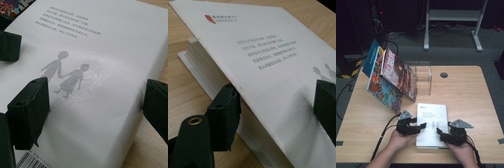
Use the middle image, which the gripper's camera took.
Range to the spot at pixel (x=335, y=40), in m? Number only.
0.284

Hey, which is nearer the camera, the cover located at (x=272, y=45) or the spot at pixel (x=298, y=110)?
spot at pixel (x=298, y=110)

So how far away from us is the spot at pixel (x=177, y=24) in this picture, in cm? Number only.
18.0

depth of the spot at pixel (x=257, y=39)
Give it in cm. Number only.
11.6

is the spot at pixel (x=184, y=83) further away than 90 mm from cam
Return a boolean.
true

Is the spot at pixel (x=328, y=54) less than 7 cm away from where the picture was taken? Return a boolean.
false

